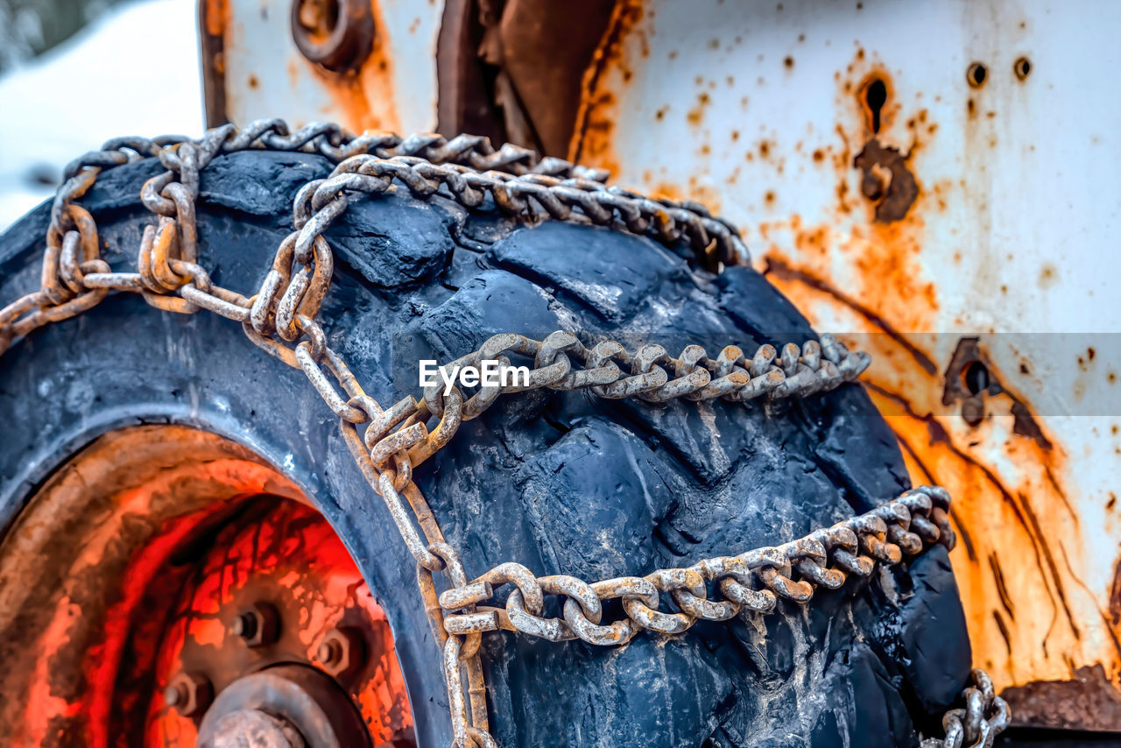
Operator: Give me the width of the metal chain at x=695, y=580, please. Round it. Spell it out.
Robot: Four centimetres.
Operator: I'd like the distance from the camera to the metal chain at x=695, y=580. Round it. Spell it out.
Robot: Seventy-two centimetres.
